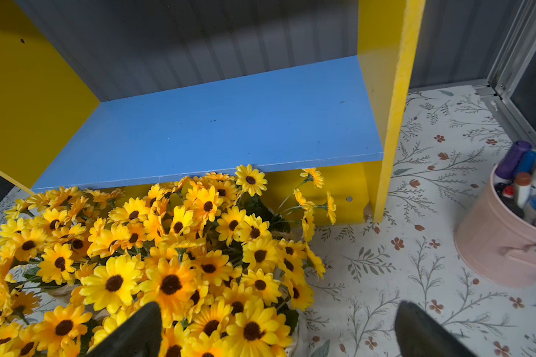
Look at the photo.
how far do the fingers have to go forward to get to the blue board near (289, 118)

Around 26.3 centimeters.

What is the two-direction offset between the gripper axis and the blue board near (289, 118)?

0.7 centimeters to the right and 1.1 centimeters up.

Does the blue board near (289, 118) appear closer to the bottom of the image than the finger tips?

No.

